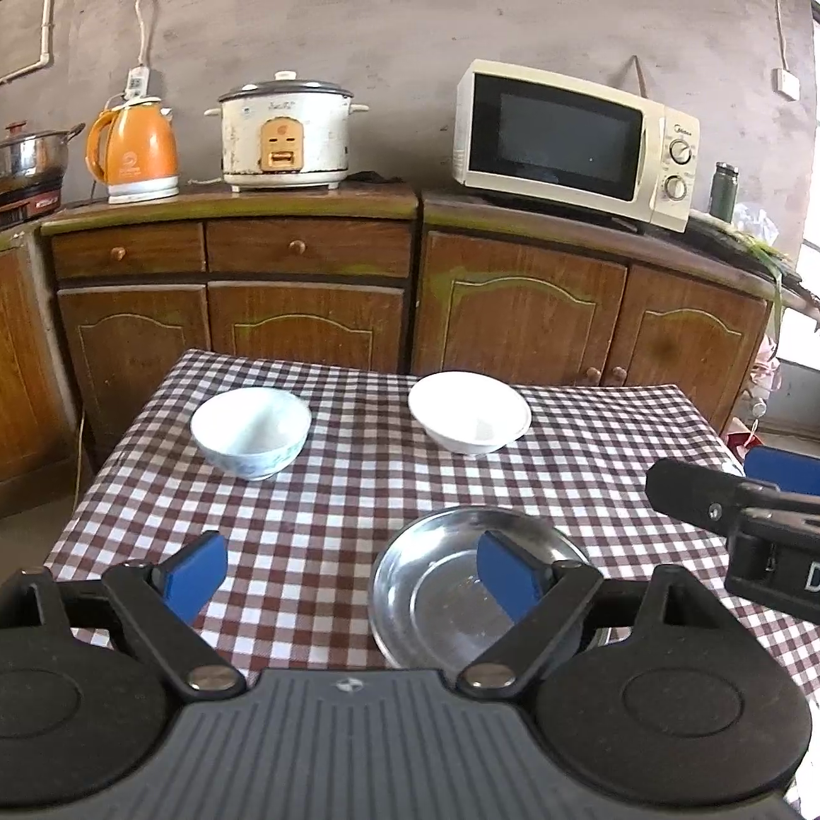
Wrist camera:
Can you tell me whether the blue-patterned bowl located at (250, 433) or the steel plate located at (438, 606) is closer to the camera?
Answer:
the steel plate
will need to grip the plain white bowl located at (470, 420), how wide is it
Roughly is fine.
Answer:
15 centimeters
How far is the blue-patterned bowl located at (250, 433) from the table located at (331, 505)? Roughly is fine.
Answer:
13 centimeters
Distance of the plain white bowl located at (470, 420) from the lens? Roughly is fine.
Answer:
61 centimeters
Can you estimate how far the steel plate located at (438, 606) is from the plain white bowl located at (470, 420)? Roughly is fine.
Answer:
29 centimeters
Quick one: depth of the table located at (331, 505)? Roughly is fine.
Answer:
49 centimeters
